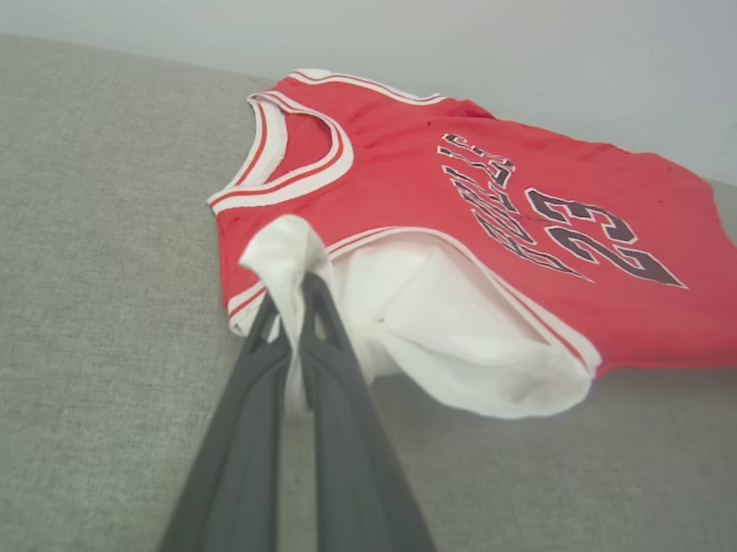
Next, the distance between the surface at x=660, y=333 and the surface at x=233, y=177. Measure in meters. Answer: Roughly 0.264m.
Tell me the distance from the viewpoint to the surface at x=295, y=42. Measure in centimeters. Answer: The depth is 49.8cm.
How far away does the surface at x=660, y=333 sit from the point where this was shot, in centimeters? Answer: I'd say 24.2cm.
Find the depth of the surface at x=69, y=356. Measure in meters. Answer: Looks like 0.158m.
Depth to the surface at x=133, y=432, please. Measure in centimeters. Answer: That's 15.2cm.
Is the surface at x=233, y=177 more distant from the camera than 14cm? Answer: Yes.
